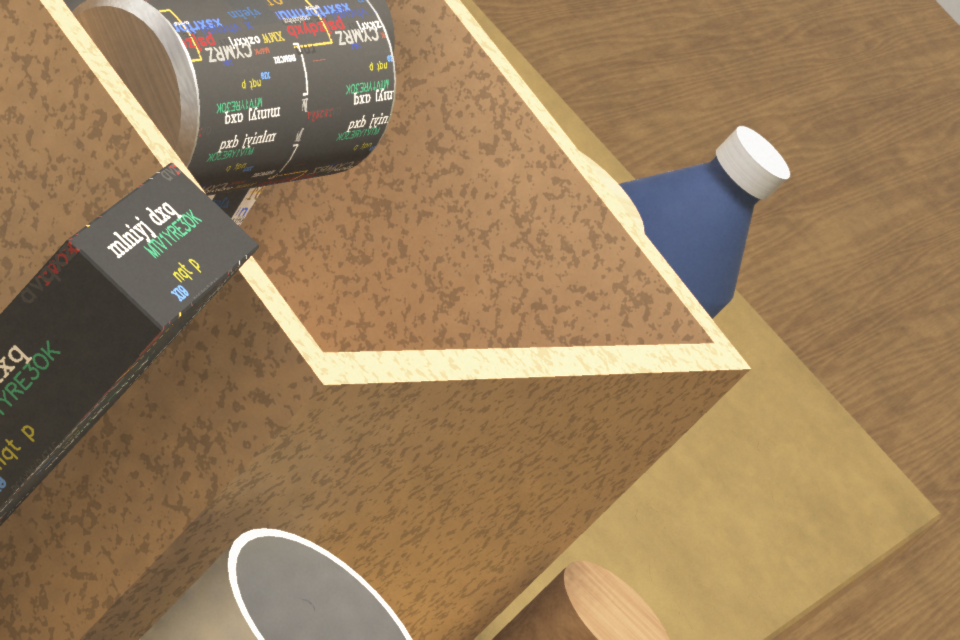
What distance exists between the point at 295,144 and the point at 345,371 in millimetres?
144

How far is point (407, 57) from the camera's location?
1.47 meters

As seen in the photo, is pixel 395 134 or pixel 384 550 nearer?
pixel 384 550

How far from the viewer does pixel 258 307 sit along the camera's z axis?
1.16 meters

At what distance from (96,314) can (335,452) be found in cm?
14.8

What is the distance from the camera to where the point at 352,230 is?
1.48 m

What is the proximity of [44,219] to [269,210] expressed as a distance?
12.02 inches

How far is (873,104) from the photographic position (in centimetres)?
524.2

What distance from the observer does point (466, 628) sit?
145.2 centimetres

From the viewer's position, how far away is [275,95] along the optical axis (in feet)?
4.16

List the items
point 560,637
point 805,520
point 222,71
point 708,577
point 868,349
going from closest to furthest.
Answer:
1. point 222,71
2. point 560,637
3. point 708,577
4. point 805,520
5. point 868,349

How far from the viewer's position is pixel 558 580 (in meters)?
1.45

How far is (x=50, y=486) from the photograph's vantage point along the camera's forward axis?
120.2 centimetres

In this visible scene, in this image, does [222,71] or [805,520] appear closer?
[222,71]

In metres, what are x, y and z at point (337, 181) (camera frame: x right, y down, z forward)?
(-0.058, -0.056, 1.486)

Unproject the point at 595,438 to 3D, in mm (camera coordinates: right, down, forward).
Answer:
(43, 44, 1358)

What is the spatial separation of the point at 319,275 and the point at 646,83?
3.17m
